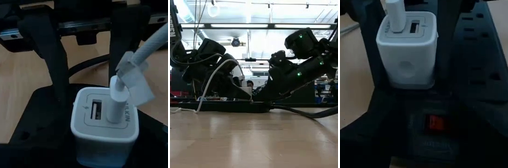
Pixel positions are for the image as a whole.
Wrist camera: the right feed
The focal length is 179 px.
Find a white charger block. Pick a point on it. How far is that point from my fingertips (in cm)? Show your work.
Where the fingertips would meet: at (425, 100), depth ~ 10.9 cm
White charger block: at (406, 48), depth ~ 8.6 cm
Forward = object depth - fingertip depth = 8.6 - 10.9 = -2.3 cm
Right of the fingertips ~ -1.1 cm
Down from the fingertips ~ -2.9 cm
Straight-line distance = sqrt(forward**2 + right**2 + down**2) = sqrt((-2.3)**2 + (-1.1)**2 + (-2.9)**2) = 3.9 cm
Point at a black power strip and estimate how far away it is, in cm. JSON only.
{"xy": [480, 52], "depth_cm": 12.9}
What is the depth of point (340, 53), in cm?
16.8
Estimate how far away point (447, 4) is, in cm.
9.1
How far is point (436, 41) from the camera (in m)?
0.095
